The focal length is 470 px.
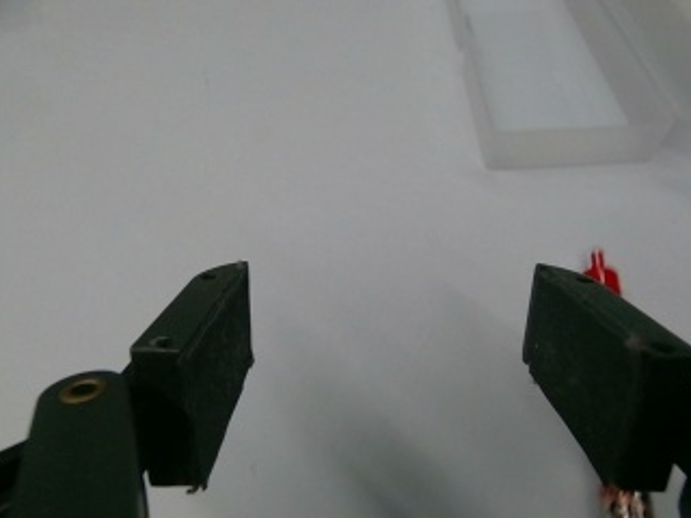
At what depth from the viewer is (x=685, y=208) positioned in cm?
17.5

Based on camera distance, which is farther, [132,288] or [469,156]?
[469,156]

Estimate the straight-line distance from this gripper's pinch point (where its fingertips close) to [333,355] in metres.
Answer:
0.05

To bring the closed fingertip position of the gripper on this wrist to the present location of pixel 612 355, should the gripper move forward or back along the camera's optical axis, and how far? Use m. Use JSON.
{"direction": "back", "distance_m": 0.039}

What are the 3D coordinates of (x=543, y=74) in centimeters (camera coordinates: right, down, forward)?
(9.7, -9.0, 22.9)

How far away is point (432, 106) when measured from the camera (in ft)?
0.73

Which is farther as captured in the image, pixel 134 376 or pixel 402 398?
pixel 402 398

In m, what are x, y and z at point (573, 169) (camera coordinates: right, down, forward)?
(0.093, -0.037, 0.191)

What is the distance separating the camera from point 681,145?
0.19 meters

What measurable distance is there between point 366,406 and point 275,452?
30mm

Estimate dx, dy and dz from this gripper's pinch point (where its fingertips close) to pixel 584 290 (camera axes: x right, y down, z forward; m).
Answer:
(0.036, -0.001, -0.026)

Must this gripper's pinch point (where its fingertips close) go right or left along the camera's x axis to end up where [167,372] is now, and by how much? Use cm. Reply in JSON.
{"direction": "left", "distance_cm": 3.4}

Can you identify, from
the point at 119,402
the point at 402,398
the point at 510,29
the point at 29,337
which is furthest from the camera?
the point at 510,29

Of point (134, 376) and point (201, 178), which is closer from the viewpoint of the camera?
point (134, 376)

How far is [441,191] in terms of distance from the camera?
0.19 metres

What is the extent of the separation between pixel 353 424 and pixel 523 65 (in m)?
0.19

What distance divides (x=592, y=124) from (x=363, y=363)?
0.490 feet

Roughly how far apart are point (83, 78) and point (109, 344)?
0.604 feet

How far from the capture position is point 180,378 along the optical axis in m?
0.07

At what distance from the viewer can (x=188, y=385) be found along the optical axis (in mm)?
68

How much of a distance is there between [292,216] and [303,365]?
0.07 m

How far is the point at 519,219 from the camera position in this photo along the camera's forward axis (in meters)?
0.18

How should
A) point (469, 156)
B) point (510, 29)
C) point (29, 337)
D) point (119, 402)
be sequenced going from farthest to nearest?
point (510, 29) → point (469, 156) → point (29, 337) → point (119, 402)

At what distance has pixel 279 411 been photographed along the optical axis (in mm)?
145

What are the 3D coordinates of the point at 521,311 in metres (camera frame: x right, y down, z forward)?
(0.059, 0.018, 0.157)

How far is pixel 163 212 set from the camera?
0.20m

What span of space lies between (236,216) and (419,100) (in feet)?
0.35
